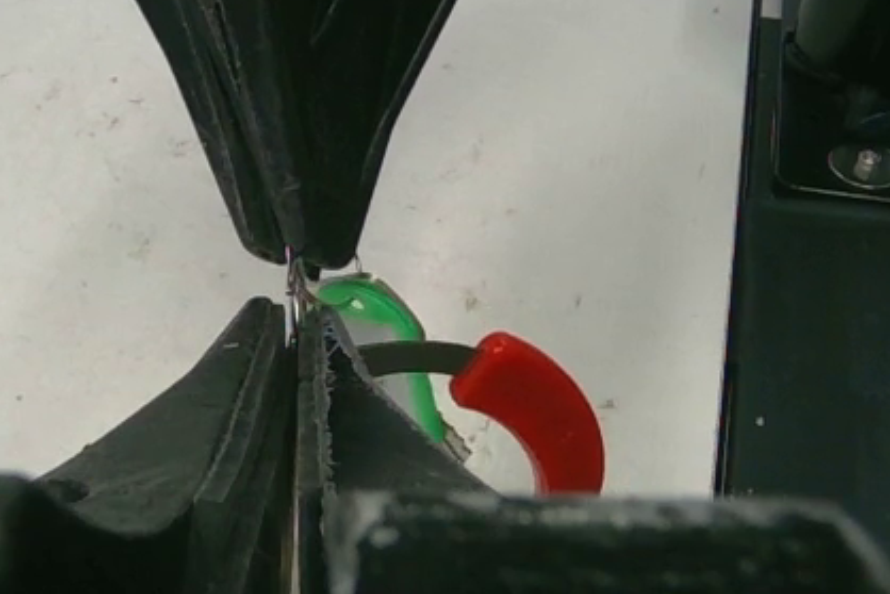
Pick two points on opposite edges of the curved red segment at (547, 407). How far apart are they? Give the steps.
True span ≈ 1.4 cm
Opposite edges: (516, 437), (574, 384)
Span in pixels = √((574 − 516)² + (437 − 384)²) = 79 px
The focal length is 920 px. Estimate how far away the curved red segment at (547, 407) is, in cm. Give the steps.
Depth = focal length × true span ÷ span in pixels = 920 × 1.4 ÷ 79 = 16.3 cm
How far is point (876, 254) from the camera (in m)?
0.370
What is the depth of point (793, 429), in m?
0.319
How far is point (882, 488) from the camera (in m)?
0.299
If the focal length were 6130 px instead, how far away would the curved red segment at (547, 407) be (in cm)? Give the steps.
Depth = focal length × true span ÷ span in pixels = 6130 × 1.4 ÷ 79 = 108.6 cm
